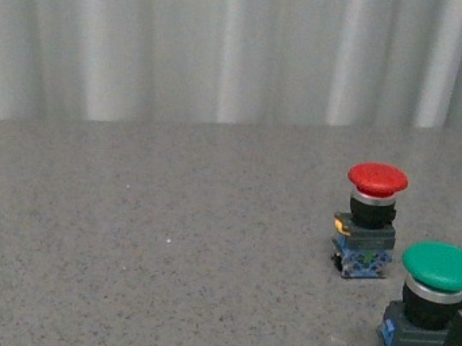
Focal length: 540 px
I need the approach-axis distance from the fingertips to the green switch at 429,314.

13.5 cm

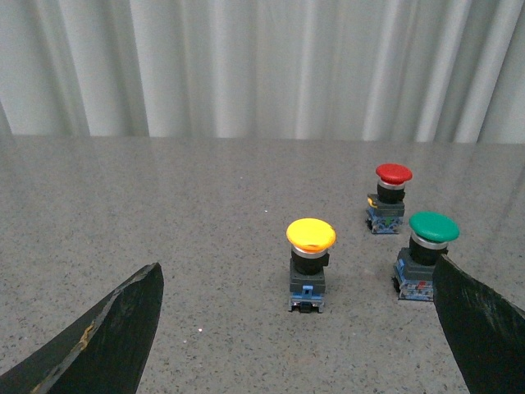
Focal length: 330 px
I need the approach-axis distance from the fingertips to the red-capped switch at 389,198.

23.8 cm

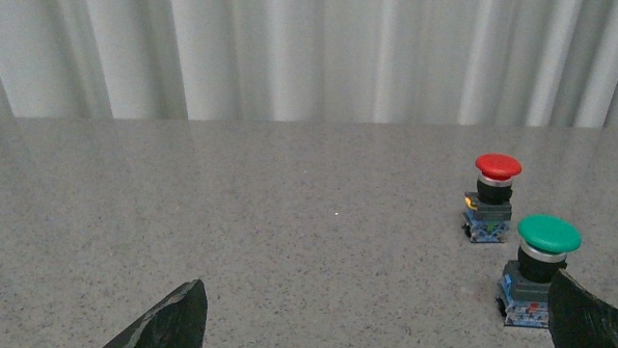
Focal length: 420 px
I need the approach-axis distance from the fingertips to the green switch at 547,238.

13.6 cm

